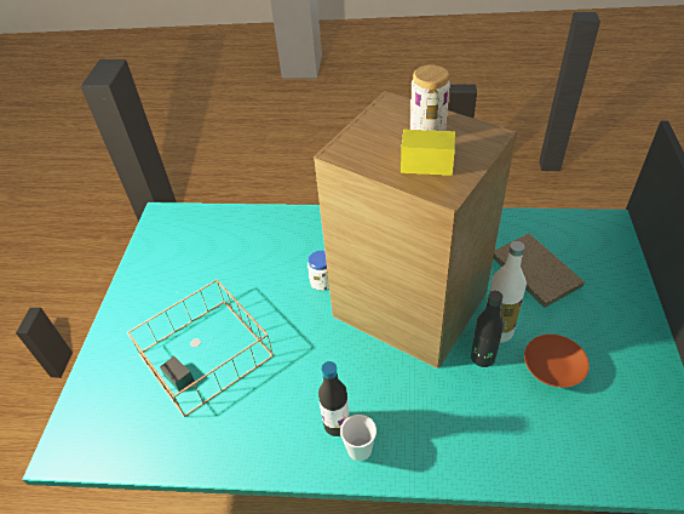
1. Pixel x=467, y=103 is how far from the camera? In m, please.
roughly 2.64 m
2. how far the bottle seen at x=333, y=400 from the block seen at x=427, y=152
In m, please.
roughly 0.52 m
3. The cup seen at x=358, y=435 is how far from the camera? In m, please.
roughly 1.28 m
